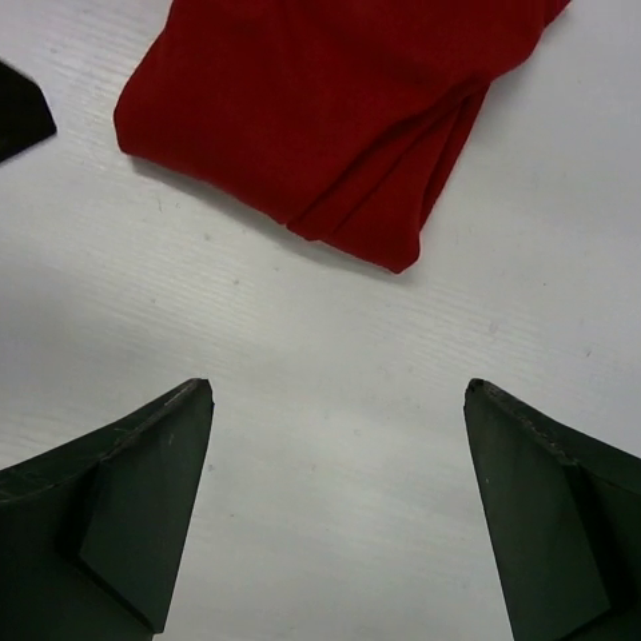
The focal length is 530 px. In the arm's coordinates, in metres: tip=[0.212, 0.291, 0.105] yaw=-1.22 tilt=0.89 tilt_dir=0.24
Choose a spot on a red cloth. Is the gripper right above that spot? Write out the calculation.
Red cloth: at (327, 112)
Where the gripper would land: (310, 367)
Offset right in the image ≈ 0.004 m
Offset up in the image ≈ 0.108 m
Image right, in the arm's axes = (cos(yaw), sin(yaw)) = (cos(-1.22), sin(-1.22)) = (0.344, -0.939)
Image up, in the arm's axes = (-sin(yaw), cos(yaw)) = (0.939, 0.344)
Move = offset right × image right + offset up × image up = 0.004 × (0.344, -0.939) + 0.108 × (0.939, 0.344) = (0.103, 0.033) m
New position = tip + move = (0.212, 0.291) + (0.103, 0.033) = (0.315, 0.324) m
Length of the move = √(0.103² + 0.033²) = 0.108 m
Lined up (within 0.02 m)? 0.108 ≥ 0.02, so no
